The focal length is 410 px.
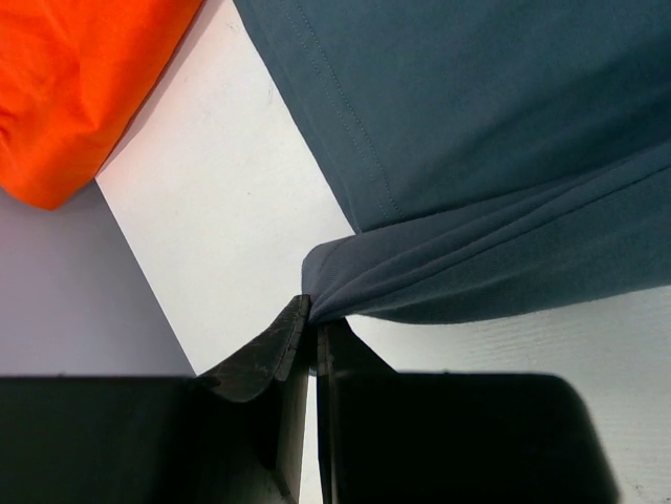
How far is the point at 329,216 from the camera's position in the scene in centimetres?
21.4

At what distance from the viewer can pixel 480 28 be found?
0.15m

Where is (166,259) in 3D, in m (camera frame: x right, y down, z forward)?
(-0.123, 0.001, 0.303)

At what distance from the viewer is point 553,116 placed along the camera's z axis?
0.14m

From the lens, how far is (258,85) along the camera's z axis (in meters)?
0.21

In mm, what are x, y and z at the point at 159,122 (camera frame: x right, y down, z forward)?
(-109, -86, 258)

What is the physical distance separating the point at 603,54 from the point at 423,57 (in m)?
0.06

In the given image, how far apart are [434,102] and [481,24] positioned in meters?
0.03

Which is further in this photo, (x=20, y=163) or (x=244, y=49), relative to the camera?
(x=20, y=163)

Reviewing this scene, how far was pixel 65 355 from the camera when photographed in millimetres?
318

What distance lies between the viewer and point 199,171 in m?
0.25

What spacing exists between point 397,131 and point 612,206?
0.09 meters

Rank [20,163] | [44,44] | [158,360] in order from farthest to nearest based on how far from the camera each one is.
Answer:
1. [158,360]
2. [20,163]
3. [44,44]

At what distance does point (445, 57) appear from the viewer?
15.7 cm

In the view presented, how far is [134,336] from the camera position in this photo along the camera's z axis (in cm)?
35.7

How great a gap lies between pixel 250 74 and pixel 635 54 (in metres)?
0.16

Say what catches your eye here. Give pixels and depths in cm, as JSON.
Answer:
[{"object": "bright orange t-shirt", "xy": [73, 84], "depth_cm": 24.3}, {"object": "slate blue-grey t-shirt", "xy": [473, 127], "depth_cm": 15.9}, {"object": "white table", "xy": [231, 210], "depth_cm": 25.1}]

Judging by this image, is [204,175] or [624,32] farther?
[204,175]
